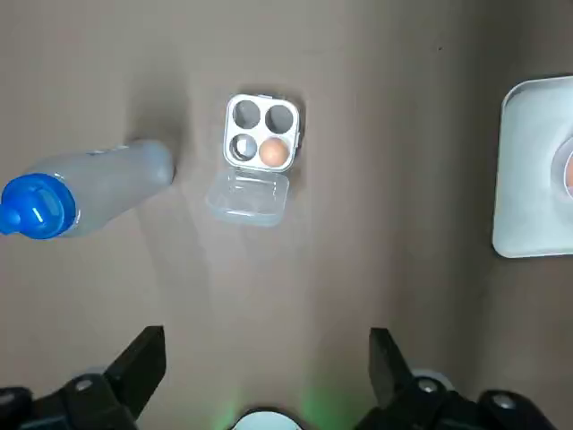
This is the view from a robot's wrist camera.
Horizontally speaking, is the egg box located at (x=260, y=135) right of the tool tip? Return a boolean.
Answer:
False
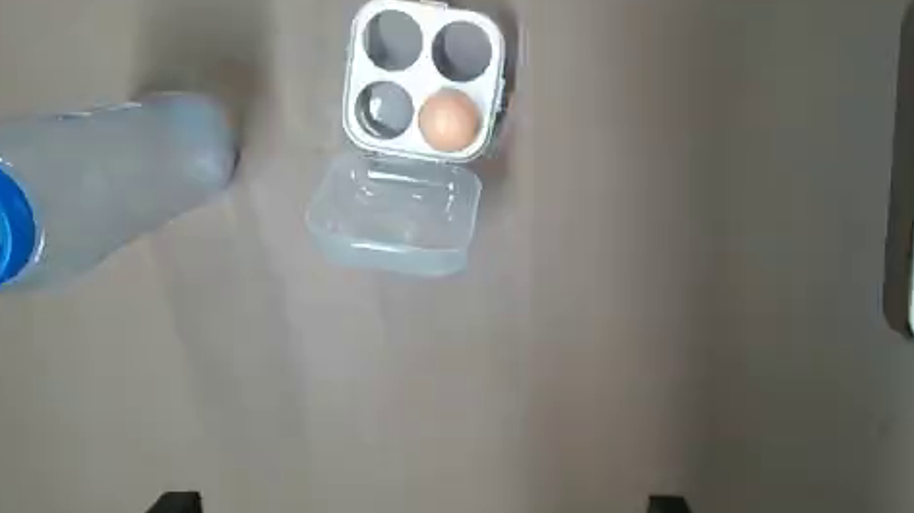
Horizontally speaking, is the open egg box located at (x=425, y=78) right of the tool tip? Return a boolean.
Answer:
False
